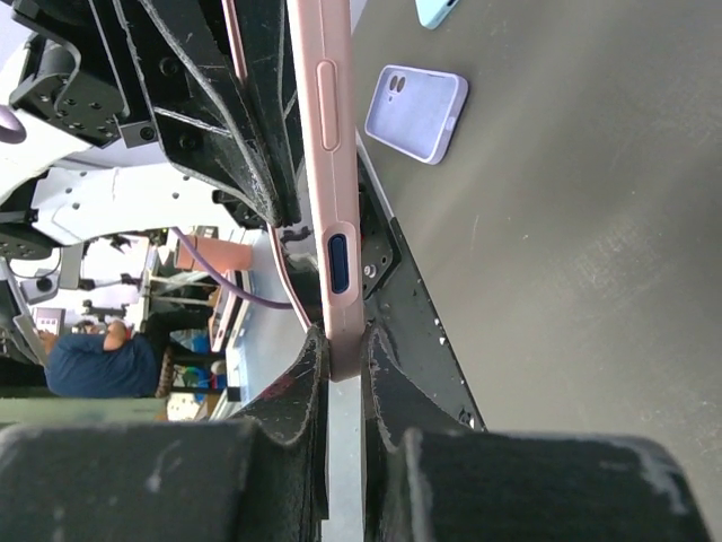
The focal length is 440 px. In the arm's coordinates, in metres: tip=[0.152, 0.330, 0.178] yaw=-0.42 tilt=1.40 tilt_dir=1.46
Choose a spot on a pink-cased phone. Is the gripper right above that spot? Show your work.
Pink-cased phone: pixel (319, 23)
Where the gripper would land: (623, 369)
Gap right in the image ≈ 0.073 m (measured parallel to the ground, though from here the point appears left of the landing spot)
Gap up in the image ≈ 0.038 m
Image right, in the arm's axes = (cos(yaw), sin(yaw)) = (cos(-0.42), sin(-0.42)) = (0.913, -0.408)
Image up, in the arm's axes = (-sin(yaw), cos(yaw)) = (0.408, 0.913)
Move = gap right × image right + gap up × image up = 0.073 × (0.913, -0.408) + 0.038 × (0.408, 0.913) = (0.082, 0.005) m
Target = tip + move = (0.152, 0.330) + (0.082, 0.005) = (0.234, 0.335) m
Length of the move = √(0.082² + 0.005²) = 0.082 m
Lined up (within 0.02 m)? 0.082 ≥ 0.02, so no
